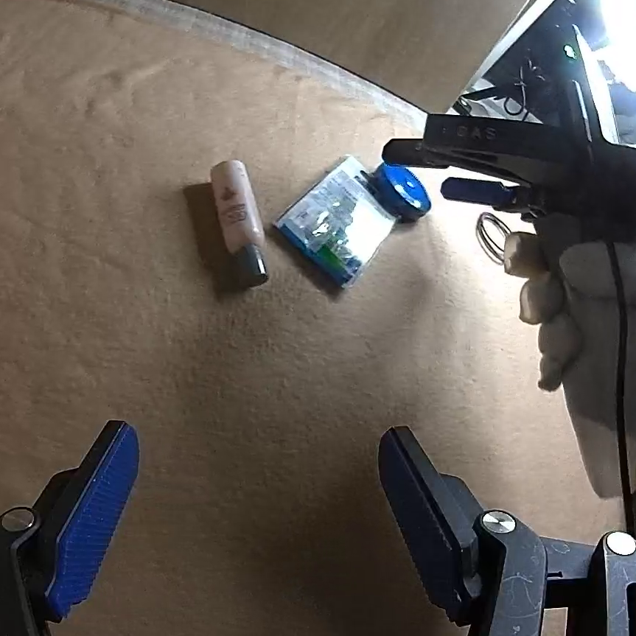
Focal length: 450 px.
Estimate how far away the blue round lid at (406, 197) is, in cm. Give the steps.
True size: about 4.7 cm
Opposite edges: (377, 168), (424, 215)
Size in pixels = sqrt((424 - 377)^2 + (215 - 168)^2) = 66 px
Depth = focal length * true size / size in pixels = 450 * 4.7 / 66 = 32.0 cm
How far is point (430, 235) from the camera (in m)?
0.318
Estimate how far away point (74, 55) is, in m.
0.259
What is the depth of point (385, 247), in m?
0.290
